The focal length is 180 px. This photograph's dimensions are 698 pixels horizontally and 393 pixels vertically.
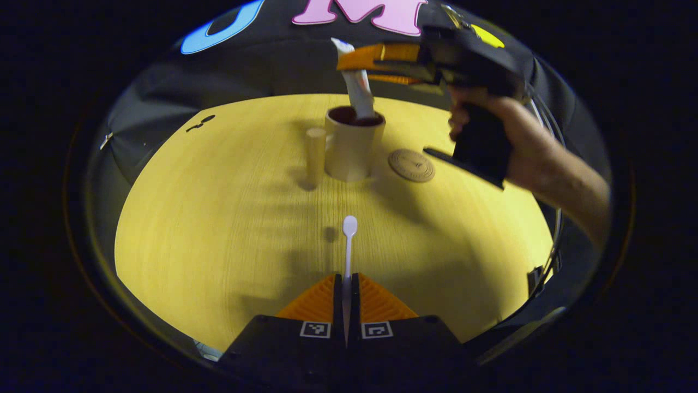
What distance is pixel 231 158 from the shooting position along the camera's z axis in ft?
0.891

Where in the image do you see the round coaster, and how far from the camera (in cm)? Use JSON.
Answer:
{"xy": [411, 165], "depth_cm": 29.9}

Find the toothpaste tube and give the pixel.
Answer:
(357,87)

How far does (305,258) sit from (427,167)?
0.272 m

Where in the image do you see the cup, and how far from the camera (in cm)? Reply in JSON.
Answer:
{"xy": [351, 144], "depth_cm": 20.5}

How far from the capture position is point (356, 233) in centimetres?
21.1

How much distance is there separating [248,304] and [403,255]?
0.198 m

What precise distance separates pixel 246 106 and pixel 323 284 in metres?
0.596

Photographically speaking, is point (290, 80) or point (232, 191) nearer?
point (232, 191)

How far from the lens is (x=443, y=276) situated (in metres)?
0.182

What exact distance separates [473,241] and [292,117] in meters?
0.483

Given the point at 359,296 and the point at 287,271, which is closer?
the point at 359,296

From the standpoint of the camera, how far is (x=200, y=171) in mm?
245

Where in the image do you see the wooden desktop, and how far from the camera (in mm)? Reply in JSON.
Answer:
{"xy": [218, 218], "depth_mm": 198}

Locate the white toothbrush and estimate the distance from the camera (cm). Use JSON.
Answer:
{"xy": [348, 245], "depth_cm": 16.2}

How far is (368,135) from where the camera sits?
0.196 m

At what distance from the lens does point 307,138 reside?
0.560 feet

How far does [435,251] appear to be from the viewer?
0.204 meters

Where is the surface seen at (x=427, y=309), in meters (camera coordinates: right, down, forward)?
(0.096, 0.149, 0.155)

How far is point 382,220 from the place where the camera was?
0.226 metres

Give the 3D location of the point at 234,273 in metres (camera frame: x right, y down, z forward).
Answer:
(-0.134, 0.099, 0.159)

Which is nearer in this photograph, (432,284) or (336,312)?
(336,312)
